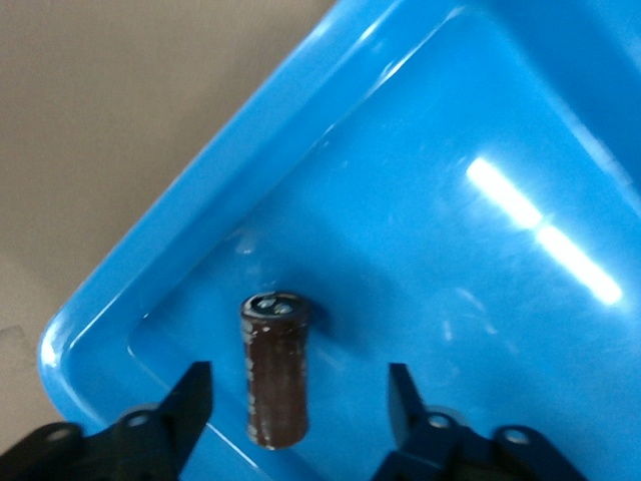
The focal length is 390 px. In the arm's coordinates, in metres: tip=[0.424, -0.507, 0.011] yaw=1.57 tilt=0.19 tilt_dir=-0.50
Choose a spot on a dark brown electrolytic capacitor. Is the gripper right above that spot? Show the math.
Dark brown electrolytic capacitor: at (274, 316)
Spot straight below the gripper: (299, 391)
Gap right in the picture: about -0.007 m
Gap up in the picture: about 0.038 m
Picture right, in the arm's axes = (cos(yaw), sin(yaw)) = (cos(1.57), sin(1.57)) = (0.001, 1.000)
Picture up, in the arm's axes = (-sin(yaw), cos(yaw)) = (-1.000, 0.001)
Move = gap right * picture right + gap up * picture up = -0.007 * (0.001, 1.000) + 0.038 * (-1.000, 0.001) = (-0.038, -0.007) m
Goal = tip + move = (0.424, -0.507) + (-0.038, -0.007) = (0.386, -0.514) m
Length of the move = sqrt((-0.038)^2 + (-0.007)^2) = 0.039 m
Lined up (within 0.02 m)? 0.039 >= 0.02, so no
